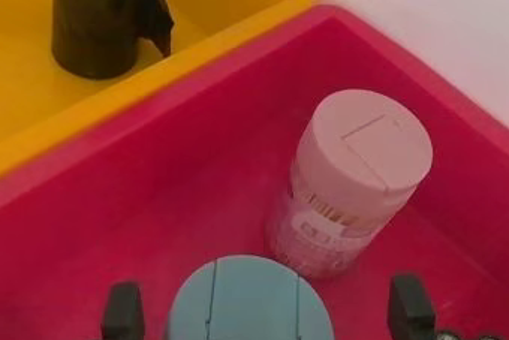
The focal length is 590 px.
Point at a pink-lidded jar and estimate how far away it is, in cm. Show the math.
Location: (352, 184)
Edges: (296, 149), (391, 218)
Span in pixels = √((391 - 296)² + (218 - 149)²) = 117 px
Real span ≈ 4.5 cm
Depth = focal length × real span / span in pixels = 590 × 4.5 / 117 = 22.7 cm
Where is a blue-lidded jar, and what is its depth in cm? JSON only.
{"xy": [253, 333], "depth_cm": 16.6}
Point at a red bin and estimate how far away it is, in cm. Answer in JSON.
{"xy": [47, 259], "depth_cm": 23.5}
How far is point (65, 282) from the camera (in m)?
0.24
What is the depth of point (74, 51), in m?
0.30
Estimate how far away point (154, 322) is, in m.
0.24
